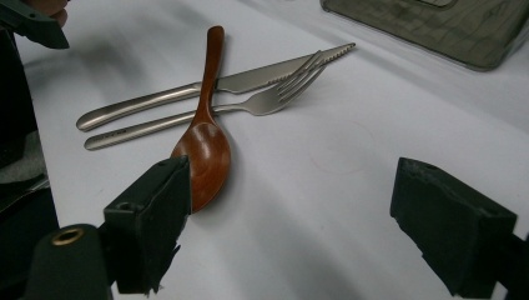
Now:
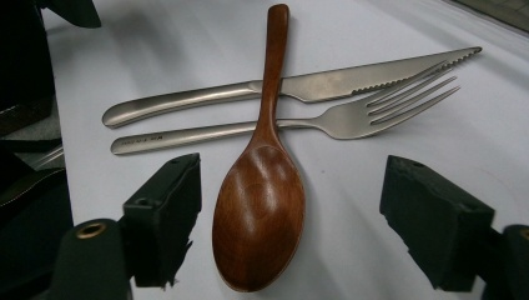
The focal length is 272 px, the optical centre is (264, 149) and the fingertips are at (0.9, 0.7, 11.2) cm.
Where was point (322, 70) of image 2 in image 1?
[248, 69]
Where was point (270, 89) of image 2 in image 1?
[207, 85]
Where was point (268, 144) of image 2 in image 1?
[205, 122]
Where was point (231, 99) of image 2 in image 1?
[179, 98]
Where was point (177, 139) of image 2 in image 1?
[138, 131]
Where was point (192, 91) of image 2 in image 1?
[149, 96]
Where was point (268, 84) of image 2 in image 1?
[206, 81]
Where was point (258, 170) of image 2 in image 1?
[199, 142]
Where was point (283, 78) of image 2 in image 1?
[219, 78]
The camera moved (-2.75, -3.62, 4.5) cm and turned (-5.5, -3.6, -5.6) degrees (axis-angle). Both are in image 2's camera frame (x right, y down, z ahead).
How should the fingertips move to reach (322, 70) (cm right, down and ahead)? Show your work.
Match in image 1: (248, 69)
Lens distortion: small
With the camera's turn undone = (248, 69) rotated by (5.5, 3.6, 5.6) degrees = (274, 39)
Shift in x = 274 - 322 = -48 px
Pixels from centre = 274 - 264 = 10 px
Depth = (focal length * move right - pixels from centre * move ahead) / shift = (272 * (-2.75) - 10 * 4.5) / (-48) = (-748 - 45) / (-48) = -793 / (-48) = 16.5 cm
Right of the camera = (x - centre x) * depth / focal length = (322 - 264) * 16.5 / 272 = 3.5 cm
Down from the camera = (y - centre y) * depth / focal length = (70 - 149) * 16.5 / 272 = -4.8 cm
From the fingertips = (right, down, depth) - fingertips = (3.5, -4.8, 16.5) - (0.9, 0.7, 11.2) = (2.6, -5.5, 5.3) cm
Between the fingers? no
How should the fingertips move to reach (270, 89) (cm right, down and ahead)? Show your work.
Match in image 1: (207, 85)
Lens distortion: small
With the camera's turn undone = (207, 85) rotated by (5.5, 3.6, 5.6) degrees = (231, 53)
Shift in x = 231 - 270 = -39 px
Pixels from centre = 231 - 264 = -33 px
Depth = (focal length * move right - pixels from centre * move ahead) / shift = (272 * (-2.75) - (-33) * 4.5) / (-39) = (-748 - (-148.5)) / (-39) = -599.5 / (-39) = 15.4 cm
Right of the camera = (x - centre x) * depth / focal length = (270 - 264) * 15.4 / 272 = 0.3 cm
Down from the camera = (y - centre y) * depth / focal length = (89 - 149) * 15.4 / 272 = -3.4 cm
From the fingertips = (right, down, depth) - fingertips = (0.3, -3.4, 15.4) - (0.9, 0.7, 11.2) = (-0.6, -4.1, 4.2) cm
Between the fingers? no
